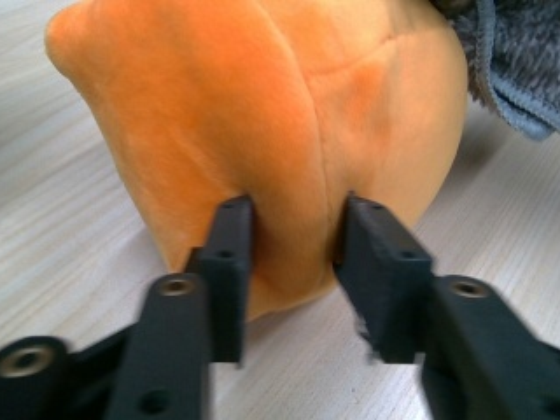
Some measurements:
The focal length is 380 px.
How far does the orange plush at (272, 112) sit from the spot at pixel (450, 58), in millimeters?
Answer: 75 mm
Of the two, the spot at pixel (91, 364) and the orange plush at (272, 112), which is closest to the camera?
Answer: the spot at pixel (91, 364)
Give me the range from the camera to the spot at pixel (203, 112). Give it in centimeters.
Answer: 9.5 cm
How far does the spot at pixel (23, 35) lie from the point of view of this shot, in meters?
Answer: 0.243 m
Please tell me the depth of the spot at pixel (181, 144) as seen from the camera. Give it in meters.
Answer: 0.098 m
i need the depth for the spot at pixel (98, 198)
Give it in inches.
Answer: 6.9 in
